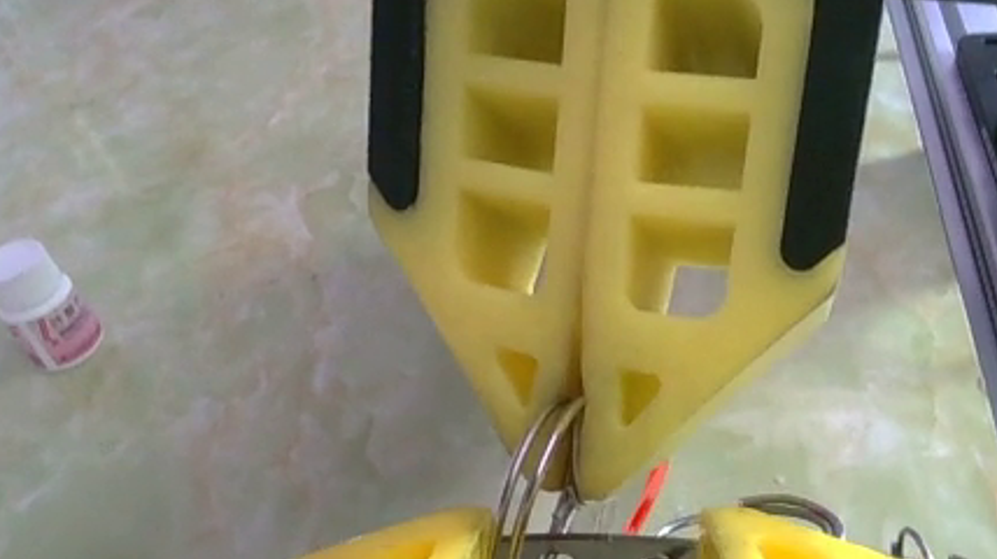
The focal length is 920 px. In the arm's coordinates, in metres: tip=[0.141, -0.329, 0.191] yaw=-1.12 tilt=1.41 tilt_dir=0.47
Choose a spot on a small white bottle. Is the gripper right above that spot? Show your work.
Small white bottle: pixel (43, 313)
Going straight down, the gripper lands at: (609, 555)
Gap right in the image: about -0.243 m
Gap up in the image: about 0.196 m
Image right, in the arm's axes = (cos(yaw), sin(yaw)) = (cos(-1.12), sin(-1.12)) = (0.436, -0.900)
Image up, in the arm's axes = (-sin(yaw), cos(yaw)) = (0.900, 0.436)
Move = gap right * image right + gap up * image up = -0.243 * (0.436, -0.900) + 0.196 * (0.900, 0.436) = (0.070, 0.304) m
Goal = tip + move = (0.141, -0.329) + (0.070, 0.304) = (0.211, -0.025) m
Length of the move = sqrt(0.070^2 + 0.304^2) = 0.312 m
Lined up (within 0.02 m)? 0.312 >= 0.02, so no
